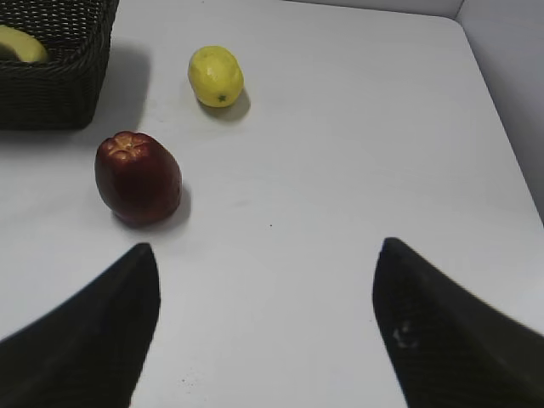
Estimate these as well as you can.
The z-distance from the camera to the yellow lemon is 438 millimetres.
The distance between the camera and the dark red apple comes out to 340 millimetres.
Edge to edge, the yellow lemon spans 56 millimetres.
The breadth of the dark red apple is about 69 millimetres.
